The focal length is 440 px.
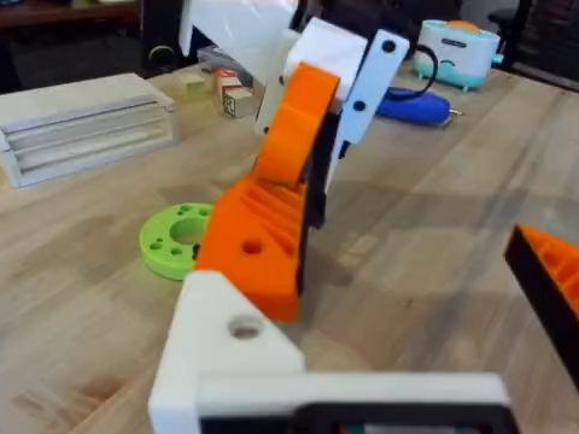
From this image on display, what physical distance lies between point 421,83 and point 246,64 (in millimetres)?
580

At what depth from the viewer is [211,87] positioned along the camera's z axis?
0.690 m

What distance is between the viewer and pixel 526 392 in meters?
0.313

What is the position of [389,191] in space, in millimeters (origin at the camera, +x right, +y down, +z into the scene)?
(115, -30, 506)

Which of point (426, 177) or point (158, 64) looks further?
point (426, 177)

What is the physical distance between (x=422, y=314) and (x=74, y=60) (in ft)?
10.863

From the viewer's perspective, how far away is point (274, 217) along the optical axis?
15.4cm

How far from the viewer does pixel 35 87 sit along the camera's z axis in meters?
2.673

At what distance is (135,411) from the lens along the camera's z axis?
28.3cm

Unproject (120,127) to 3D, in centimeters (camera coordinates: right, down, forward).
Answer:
(-19.7, -10.4, 51.9)

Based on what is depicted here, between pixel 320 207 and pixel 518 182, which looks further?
pixel 518 182

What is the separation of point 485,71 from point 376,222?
46.8 centimetres

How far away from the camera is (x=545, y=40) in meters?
1.611

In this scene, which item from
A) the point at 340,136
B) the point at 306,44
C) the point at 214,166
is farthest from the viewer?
the point at 214,166

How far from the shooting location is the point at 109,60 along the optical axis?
10.185 ft

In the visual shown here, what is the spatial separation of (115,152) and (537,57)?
1704mm

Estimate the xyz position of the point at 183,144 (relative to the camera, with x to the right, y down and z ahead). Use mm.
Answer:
(-131, -90, 551)

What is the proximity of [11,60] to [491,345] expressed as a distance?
1.525 metres

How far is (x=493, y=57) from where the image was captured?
0.754 metres

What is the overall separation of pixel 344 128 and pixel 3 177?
38.6 cm

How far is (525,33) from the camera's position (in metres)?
1.648

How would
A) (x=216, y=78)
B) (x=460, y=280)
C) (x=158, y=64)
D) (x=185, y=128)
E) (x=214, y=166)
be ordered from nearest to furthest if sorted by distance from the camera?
(x=158, y=64) → (x=460, y=280) → (x=214, y=166) → (x=185, y=128) → (x=216, y=78)

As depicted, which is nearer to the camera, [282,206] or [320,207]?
[282,206]
